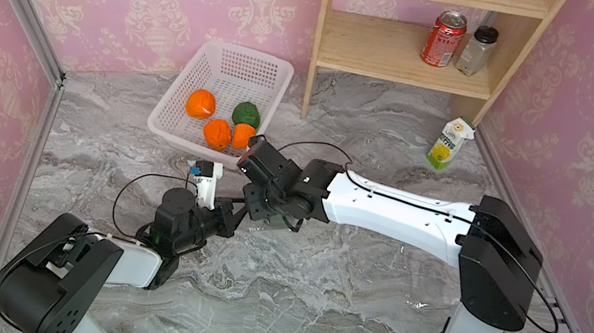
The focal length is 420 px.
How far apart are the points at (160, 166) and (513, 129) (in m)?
0.898
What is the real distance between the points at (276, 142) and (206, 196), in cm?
32.2
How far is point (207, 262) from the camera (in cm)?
88.7
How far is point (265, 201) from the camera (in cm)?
73.5
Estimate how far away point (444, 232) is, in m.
0.475
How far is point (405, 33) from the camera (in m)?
1.023
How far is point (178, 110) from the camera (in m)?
1.078
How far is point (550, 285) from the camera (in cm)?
90.5
